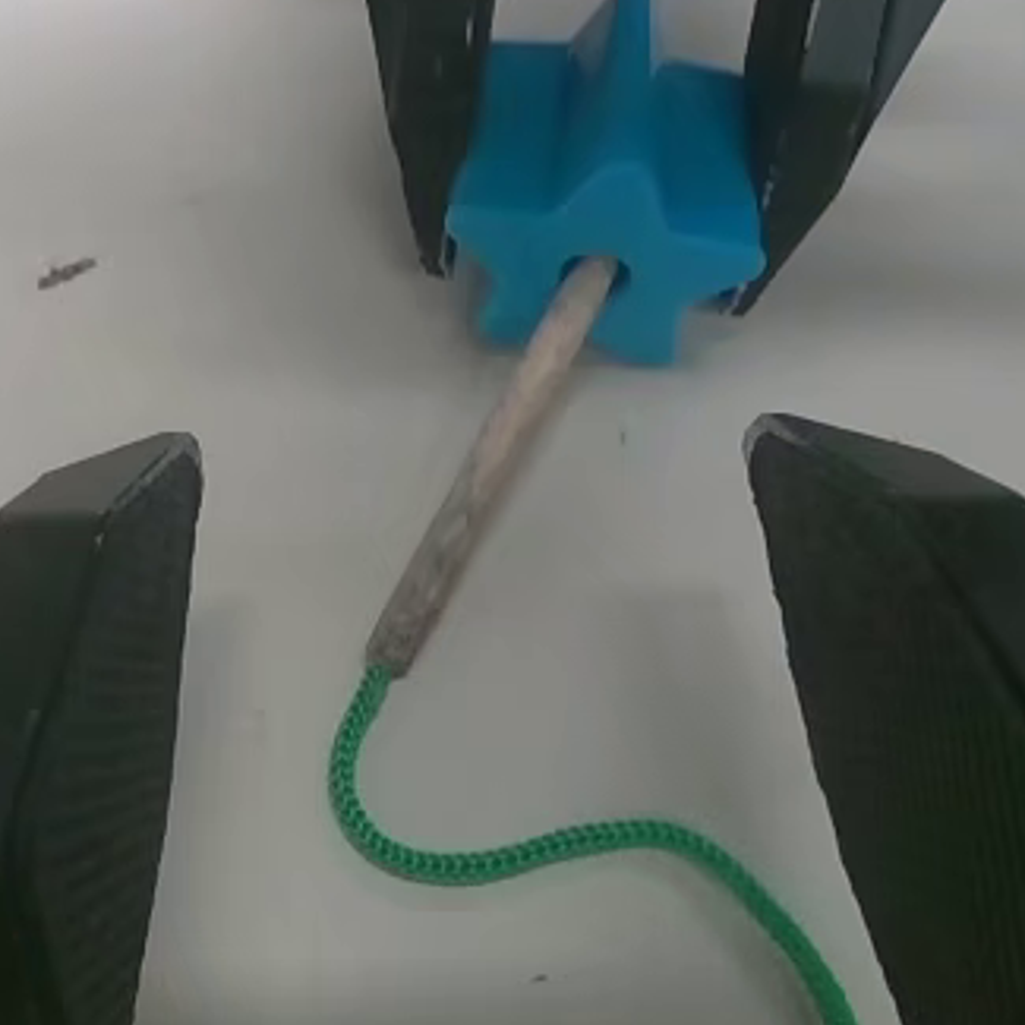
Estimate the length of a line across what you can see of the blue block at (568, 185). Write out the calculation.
Actual size ≈ 3.0 cm
Edge pixels: (448, 202), (748, 160)
Size in pixels = √((748 − 448)² + (202 − 160)²) = 303 px
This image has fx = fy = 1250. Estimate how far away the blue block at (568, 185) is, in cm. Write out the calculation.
Distance from the camera = focal length × actual size ÷ size in pixels = 1250 × 3.0 ÷ 303 = 12.4 cm
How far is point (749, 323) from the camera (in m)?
0.137
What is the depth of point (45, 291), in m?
0.145
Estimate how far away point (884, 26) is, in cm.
11.5
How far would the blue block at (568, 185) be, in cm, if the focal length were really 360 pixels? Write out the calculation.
Distance from the camera = focal length × actual size ÷ size in pixels = 360 × 3.0 ÷ 303 = 3.6 cm
